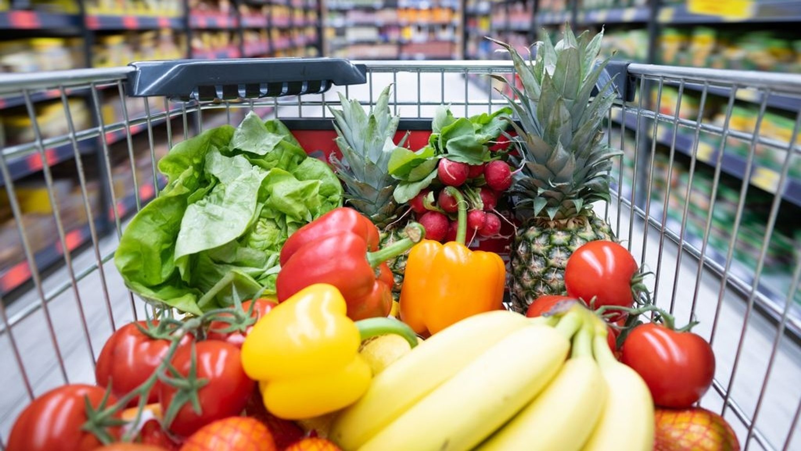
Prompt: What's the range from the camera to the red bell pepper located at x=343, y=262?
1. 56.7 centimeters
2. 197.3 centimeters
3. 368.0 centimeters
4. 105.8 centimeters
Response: 1

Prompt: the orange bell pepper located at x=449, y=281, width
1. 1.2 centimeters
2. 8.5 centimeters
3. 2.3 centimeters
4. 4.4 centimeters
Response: 2

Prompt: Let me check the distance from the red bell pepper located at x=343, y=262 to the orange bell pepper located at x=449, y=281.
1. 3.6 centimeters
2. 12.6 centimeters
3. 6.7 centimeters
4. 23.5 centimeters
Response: 2

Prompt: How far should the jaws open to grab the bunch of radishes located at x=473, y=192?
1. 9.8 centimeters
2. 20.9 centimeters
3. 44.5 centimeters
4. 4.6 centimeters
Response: 1

